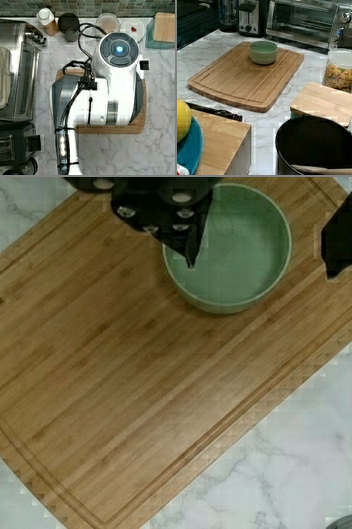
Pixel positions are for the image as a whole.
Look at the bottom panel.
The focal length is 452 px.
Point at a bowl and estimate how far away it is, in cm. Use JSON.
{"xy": [231, 249], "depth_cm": 44.8}
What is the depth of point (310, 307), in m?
0.445
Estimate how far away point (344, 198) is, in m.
0.463
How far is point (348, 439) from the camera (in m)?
0.435
